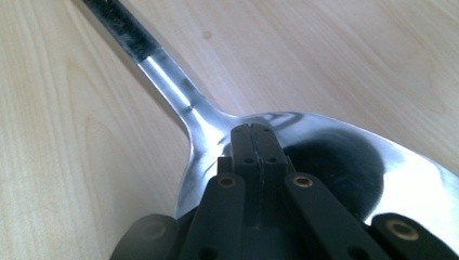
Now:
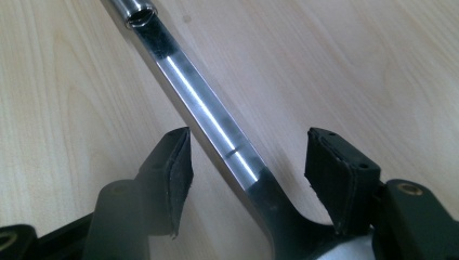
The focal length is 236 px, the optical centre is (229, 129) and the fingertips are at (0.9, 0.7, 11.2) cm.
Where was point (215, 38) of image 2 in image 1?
[240, 53]
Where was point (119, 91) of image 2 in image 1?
[141, 118]
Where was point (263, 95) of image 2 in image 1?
[300, 110]
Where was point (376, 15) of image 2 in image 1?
[408, 16]
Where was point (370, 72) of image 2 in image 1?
[413, 76]
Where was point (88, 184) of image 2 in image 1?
[115, 228]
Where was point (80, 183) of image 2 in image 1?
[106, 227]
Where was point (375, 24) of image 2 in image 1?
[408, 25]
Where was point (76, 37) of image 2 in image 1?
[90, 63]
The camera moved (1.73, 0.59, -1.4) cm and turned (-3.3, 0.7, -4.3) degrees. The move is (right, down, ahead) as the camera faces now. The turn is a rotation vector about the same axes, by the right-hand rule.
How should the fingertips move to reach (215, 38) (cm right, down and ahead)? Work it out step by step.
Same point in image 1: (240, 53)
Lens distortion: small
Without the rotation = (240, 53) rotated by (3.3, -0.7, 4.3) degrees = (244, 39)
Shift in x = 244 - 215 = 29 px
Pixels from centre = 244 - 229 = 15 px
Depth = (focal length * move right - pixels from centre * move ahead) / shift = (236 * 1.73 - 15 * (-1.4)) / 29 = (408.28 - (-21)) / 29 = 429.28 / 29 = 14.8 cm
Right of the camera = (x - centre x) * depth / focal length = (215 - 229) * 14.8 / 236 = -0.9 cm
Down from the camera = (y - centre y) * depth / focal length = (38 - 129) * 14.8 / 236 = -5.7 cm
From the fingertips = (right, down, depth) - fingertips = (-0.9, -5.7, 14.8) - (0.9, 0.7, 11.2) = (-1.8, -6.4, 3.6) cm
Between the fingers? no
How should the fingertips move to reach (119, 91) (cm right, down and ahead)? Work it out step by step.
Same point in image 1: (141, 118)
Lens distortion: small
Without the rotation = (141, 118) rotated by (3.3, -0.7, 4.3) degrees = (139, 97)
Shift in x = 139 - 119 = 20 px
Pixels from centre = 139 - 229 = -90 px
Depth = (focal length * move right - pixels from centre * move ahead) / shift = (236 * 1.73 - (-90) * (-1.4)) / 20 = (408.28 - 126) / 20 = 282.28 / 20 = 14.1 cm
Right of the camera = (x - centre x) * depth / focal length = (119 - 229) * 14.1 / 236 = -6.6 cm
Down from the camera = (y - centre y) * depth / focal length = (91 - 129) * 14.1 / 236 = -2.3 cm
From the fingertips = (right, down, depth) - fingertips = (-6.6, -2.3, 14.1) - (0.9, 0.7, 11.2) = (-7.5, -3.0, 2.9) cm
Between the fingers? no
